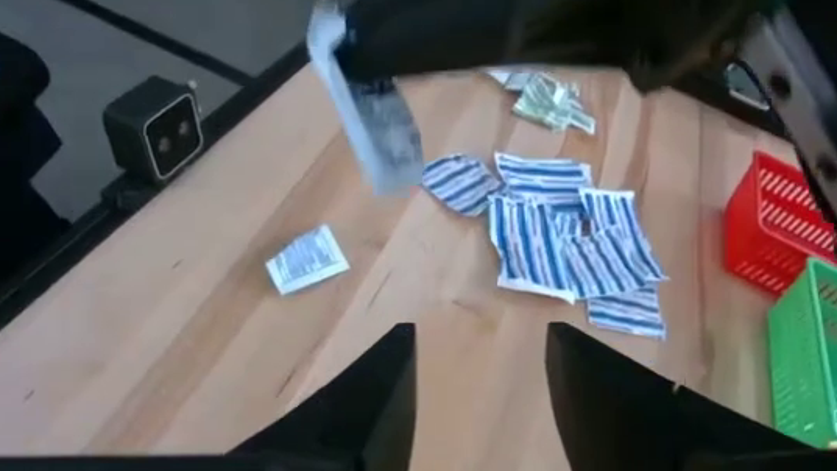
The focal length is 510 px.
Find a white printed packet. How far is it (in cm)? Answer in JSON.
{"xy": [310, 261], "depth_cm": 30.7}
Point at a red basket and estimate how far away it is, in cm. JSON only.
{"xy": [787, 214], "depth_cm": 46.4}
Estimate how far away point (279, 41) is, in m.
1.840
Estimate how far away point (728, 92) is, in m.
0.585
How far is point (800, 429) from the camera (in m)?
0.307
